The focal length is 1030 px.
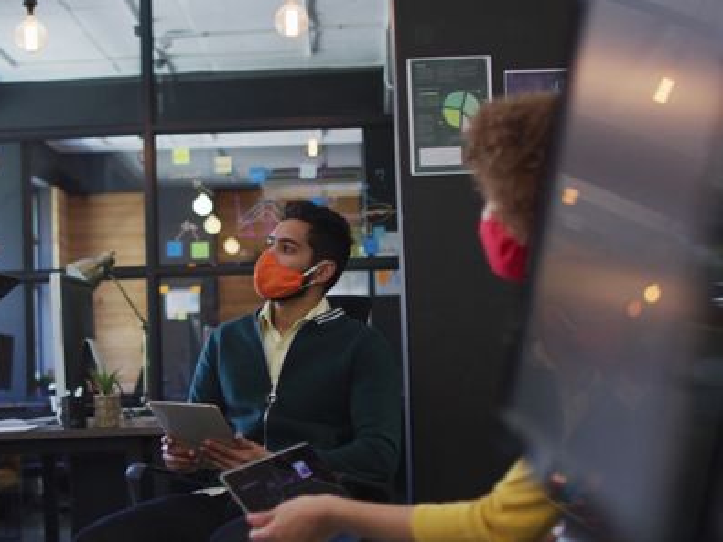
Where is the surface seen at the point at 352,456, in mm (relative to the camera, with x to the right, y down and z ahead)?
(-22, 437, 2416)

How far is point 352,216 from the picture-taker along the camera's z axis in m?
4.66

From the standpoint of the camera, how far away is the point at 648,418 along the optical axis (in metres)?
0.60

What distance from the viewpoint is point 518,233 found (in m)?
1.07

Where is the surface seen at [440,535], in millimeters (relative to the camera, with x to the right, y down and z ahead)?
(86, 290, 1132)

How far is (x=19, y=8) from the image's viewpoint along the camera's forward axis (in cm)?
529

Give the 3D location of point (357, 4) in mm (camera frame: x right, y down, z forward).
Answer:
(-21, -1380, 5347)

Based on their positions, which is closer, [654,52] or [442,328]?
[654,52]

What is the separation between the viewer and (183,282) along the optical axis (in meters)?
4.72

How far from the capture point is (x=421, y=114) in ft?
13.6

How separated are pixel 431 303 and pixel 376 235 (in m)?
0.68

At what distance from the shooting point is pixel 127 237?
16.3ft

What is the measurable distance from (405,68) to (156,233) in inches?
54.1

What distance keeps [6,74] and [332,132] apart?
222 cm

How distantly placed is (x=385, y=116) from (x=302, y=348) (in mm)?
2206

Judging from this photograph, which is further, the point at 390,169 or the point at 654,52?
the point at 390,169

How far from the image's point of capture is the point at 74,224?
5.52m

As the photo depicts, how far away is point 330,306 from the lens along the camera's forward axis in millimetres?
2786

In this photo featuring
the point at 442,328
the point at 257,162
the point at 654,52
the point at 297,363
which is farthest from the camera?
the point at 257,162

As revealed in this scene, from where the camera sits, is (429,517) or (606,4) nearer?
(606,4)

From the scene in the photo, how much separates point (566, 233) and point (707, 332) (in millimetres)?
203

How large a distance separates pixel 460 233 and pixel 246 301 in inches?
47.5

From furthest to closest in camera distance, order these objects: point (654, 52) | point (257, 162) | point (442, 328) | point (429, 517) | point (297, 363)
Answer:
point (257, 162)
point (442, 328)
point (297, 363)
point (429, 517)
point (654, 52)
